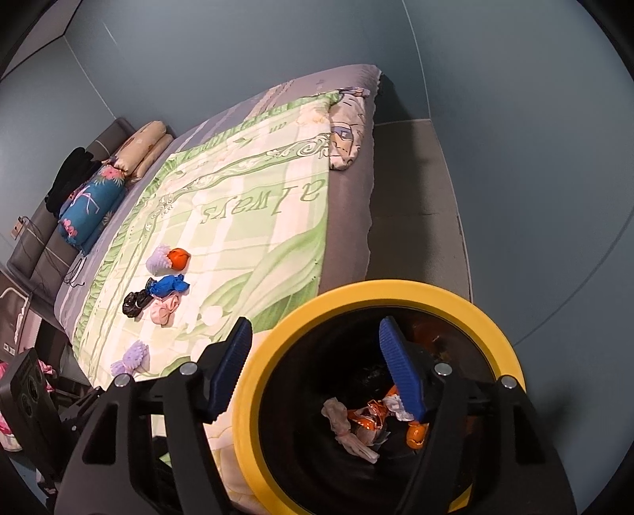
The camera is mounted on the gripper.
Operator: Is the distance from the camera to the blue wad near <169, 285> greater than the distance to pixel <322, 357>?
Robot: Yes
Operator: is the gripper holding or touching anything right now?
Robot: it isn't gripping any of the wads, but its right finger reaches into the yellow-rimmed bin.
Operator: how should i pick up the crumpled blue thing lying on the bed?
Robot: close the fingers gently around its middle and lift it straight up so it doesn't snag the sheet.
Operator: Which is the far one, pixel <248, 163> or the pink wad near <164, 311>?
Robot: Pixel <248, 163>
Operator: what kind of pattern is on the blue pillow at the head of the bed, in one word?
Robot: floral
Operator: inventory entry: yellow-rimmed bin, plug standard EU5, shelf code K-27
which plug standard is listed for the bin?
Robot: the bin's plug standard is listed as EU5.
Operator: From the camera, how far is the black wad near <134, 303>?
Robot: 470 millimeters
